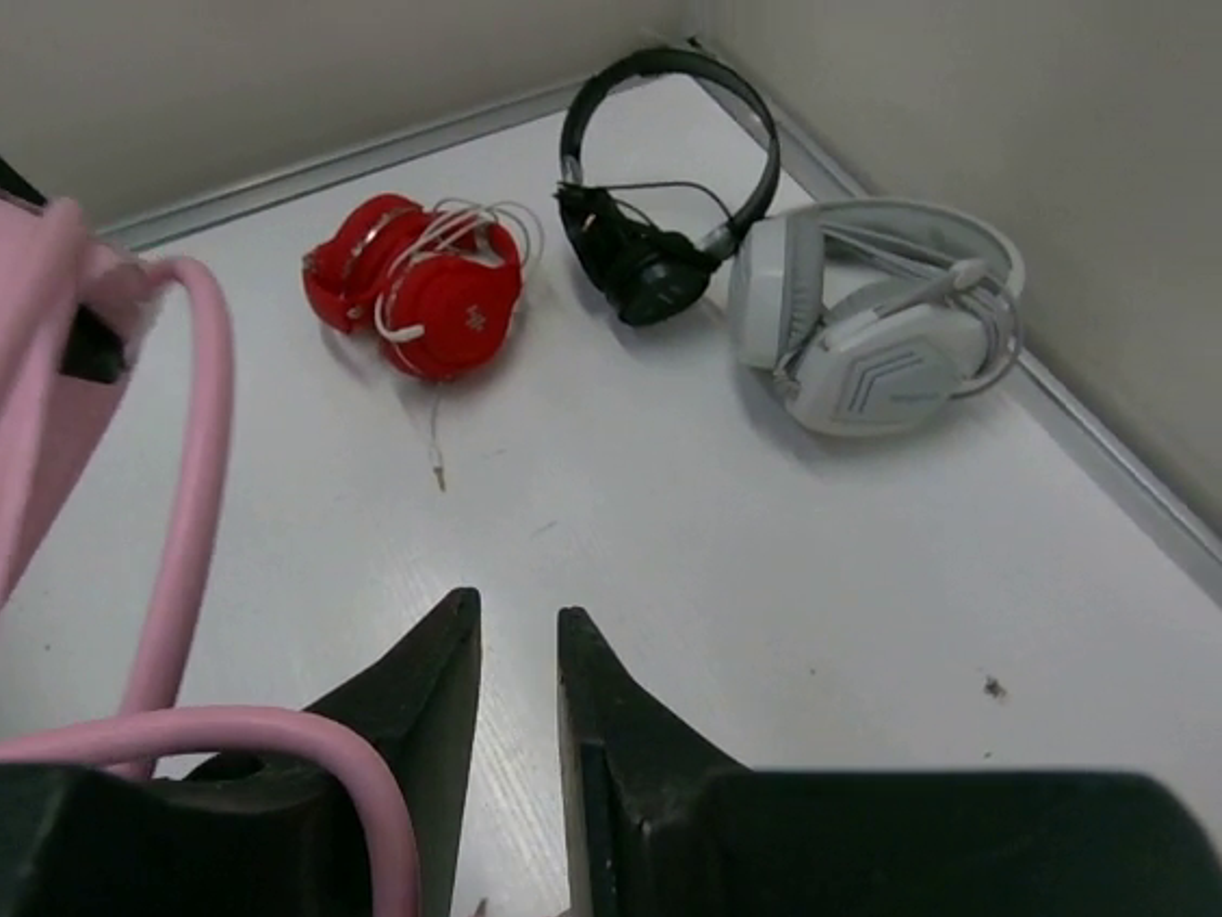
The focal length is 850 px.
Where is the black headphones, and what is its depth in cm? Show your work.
Location: (651, 272)
Endpoints: (583, 267), (733, 73)
Span in pixels = √((733 − 583)² + (267 − 73)²) = 245 px
Actual span ≈ 16.7 cm
Distance from the camera = focal length × actual span ÷ span in pixels = 850 × 16.7 ÷ 245 = 57.9 cm
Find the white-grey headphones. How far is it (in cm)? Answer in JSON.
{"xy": [863, 367], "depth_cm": 48.2}
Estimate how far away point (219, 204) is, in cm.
69.5
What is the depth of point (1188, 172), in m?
0.454
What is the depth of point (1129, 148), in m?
0.477
